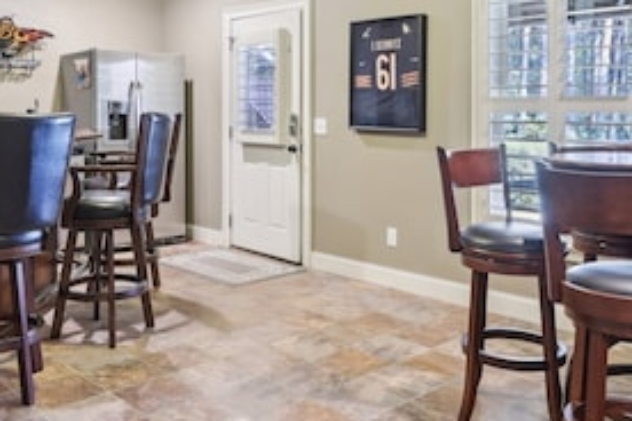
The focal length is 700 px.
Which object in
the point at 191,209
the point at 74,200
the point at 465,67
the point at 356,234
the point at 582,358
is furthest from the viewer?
the point at 191,209

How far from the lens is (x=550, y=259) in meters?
2.23

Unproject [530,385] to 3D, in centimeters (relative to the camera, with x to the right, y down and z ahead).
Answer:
(95, 77, 335)

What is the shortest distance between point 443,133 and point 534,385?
1.78 metres

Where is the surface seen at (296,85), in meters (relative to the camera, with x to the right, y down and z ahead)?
(-0.16, -1.00, 5.45)

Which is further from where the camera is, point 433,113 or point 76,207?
point 433,113

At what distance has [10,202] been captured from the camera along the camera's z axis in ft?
9.06

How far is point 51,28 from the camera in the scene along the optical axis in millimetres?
5946

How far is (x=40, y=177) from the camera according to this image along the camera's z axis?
2809 mm

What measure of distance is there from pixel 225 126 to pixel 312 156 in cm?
108

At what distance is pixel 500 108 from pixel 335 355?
1.78 metres

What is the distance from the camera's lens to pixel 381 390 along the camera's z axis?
10.7 ft

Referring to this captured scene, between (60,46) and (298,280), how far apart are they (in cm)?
305

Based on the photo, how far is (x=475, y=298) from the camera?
2882 millimetres

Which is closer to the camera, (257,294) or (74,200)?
(74,200)

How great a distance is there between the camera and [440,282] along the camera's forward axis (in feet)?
15.5

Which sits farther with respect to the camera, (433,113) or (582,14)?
(433,113)

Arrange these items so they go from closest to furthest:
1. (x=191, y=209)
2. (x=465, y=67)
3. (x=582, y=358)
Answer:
(x=582, y=358) < (x=465, y=67) < (x=191, y=209)

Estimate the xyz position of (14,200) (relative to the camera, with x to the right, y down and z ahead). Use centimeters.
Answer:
(-122, -5, 277)

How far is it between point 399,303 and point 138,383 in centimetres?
194

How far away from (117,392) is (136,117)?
125 inches

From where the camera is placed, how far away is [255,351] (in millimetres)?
3694

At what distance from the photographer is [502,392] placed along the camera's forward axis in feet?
10.7
